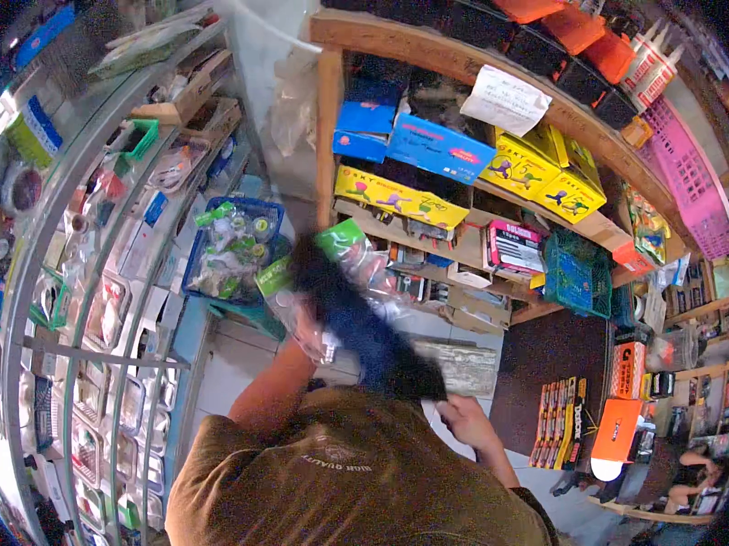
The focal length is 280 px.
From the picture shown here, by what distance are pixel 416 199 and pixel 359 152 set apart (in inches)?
7.72

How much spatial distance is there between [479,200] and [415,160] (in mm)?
454

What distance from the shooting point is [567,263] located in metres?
0.74

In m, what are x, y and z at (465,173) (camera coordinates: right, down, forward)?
(0.196, -0.194, 0.496)

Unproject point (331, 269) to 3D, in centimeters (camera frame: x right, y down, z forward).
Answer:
(-4.5, -0.5, 38.4)

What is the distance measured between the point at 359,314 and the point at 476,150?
34.2cm

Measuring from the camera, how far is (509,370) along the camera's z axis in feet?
3.97

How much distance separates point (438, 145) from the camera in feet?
1.47

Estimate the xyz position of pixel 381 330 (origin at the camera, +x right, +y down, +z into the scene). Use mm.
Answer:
(24, 78, 380)

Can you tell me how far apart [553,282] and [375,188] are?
599 mm

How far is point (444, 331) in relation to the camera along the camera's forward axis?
1.34 m

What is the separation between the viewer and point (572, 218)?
1.719ft

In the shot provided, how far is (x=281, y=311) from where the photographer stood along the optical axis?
1.183 feet

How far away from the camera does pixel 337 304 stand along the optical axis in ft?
1.24

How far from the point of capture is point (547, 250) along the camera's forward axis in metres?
0.74

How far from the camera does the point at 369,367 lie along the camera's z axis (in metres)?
0.37
